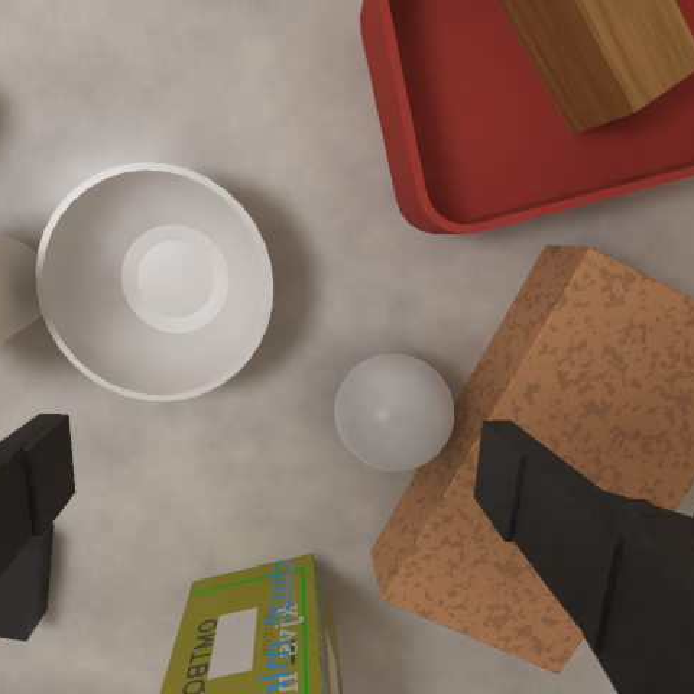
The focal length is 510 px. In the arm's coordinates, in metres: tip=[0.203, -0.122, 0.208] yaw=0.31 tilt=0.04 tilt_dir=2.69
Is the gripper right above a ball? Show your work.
Ball: at (393, 412)
Going straight down, the gripper lands at: (286, 332)
Gap right in the picture ≈ 0.048 m
Gap up in the picture ≈ -0.024 m
Picture right, in the arm's axes = (cos(yaw), sin(yaw)) = (cos(0.31), sin(0.31)) = (0.952, 0.305)
Picture up, in the arm's axes = (-sin(yaw), cos(yaw)) = (-0.305, 0.952)
Move = gap right × picture right + gap up × picture up = 0.048 × (0.952, 0.305) + (-0.024) × (-0.305, 0.952) = (0.053, -0.008) m
Goal = tip + move = (0.203, -0.122) + (0.053, -0.008) = (0.256, -0.130) m
Distance to move = √(0.053² + (-0.008)²) = 0.054 m
Lined up (within 0.02 m)? 0.054 ≥ 0.02, so no
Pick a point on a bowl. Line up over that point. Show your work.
Bowl: at (153, 282)
Going straight down, the gripper lands at: (286, 332)
Gap right in the picture ≈ -0.069 m
Gap up in the picture ≈ 0.025 m
Picture right, in the arm's axes = (cos(yaw), sin(yaw)) = (cos(0.31), sin(0.31)) = (0.952, 0.305)
Picture up, in the arm's axes = (-sin(yaw), cos(yaw)) = (-0.305, 0.952)
Move = gap right × picture right + gap up × picture up = -0.069 × (0.952, 0.305) + 0.025 × (-0.305, 0.952) = (-0.073, 0.003) m
Goal = tip + move = (0.203, -0.122) + (-0.073, 0.003) = (0.130, -0.119) m
Distance to move = √((-0.073)² + 0.003²) = 0.073 m
Already lined up (within 0.02 m)? 0.073 ≥ 0.02, so no
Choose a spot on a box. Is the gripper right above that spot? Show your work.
Box: at (256, 633)
Going straight down, the gripper lands at: (286, 332)
Gap right in the picture ≈ -0.011 m
Gap up in the picture ≈ -0.139 m
Picture right, in the arm's axes = (cos(yaw), sin(yaw)) = (cos(0.31), sin(0.31)) = (0.952, 0.305)
Picture up, in the arm's axes = (-sin(yaw), cos(yaw)) = (-0.305, 0.952)
Move = gap right × picture right + gap up × picture up = -0.011 × (0.952, 0.305) + (-0.139) × (-0.305, 0.952) = (0.032, -0.136) m
Goal = tip + move = (0.203, -0.122) + (0.032, -0.136) = (0.235, -0.258) m
Distance to move = √(0.032² + (-0.136)²) = 0.140 m
Lined up (within 0.02 m)? 0.140 ≥ 0.02, so no
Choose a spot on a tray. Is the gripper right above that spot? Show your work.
Tray: at (519, 127)
Going straight down, the gripper lands at: (286, 332)
Gap right in the picture ≈ 0.109 m
Gap up in the picture ≈ 0.103 m
Picture right, in the arm's axes = (cos(yaw), sin(yaw)) = (cos(0.31), sin(0.31)) = (0.952, 0.305)
Picture up, in the arm's axes = (-sin(yaw), cos(yaw)) = (-0.305, 0.952)
Move = gap right × picture right + gap up × picture up = 0.109 × (0.952, 0.305) + 0.103 × (-0.305, 0.952) = (0.072, 0.131) m
Goal = tip + move = (0.203, -0.122) + (0.072, 0.131) = (0.275, 0.009) m
Distance to move = √(0.072² + 0.131²) = 0.149 m
Lined up (within 0.02 m)? 0.149 ≥ 0.02, so no
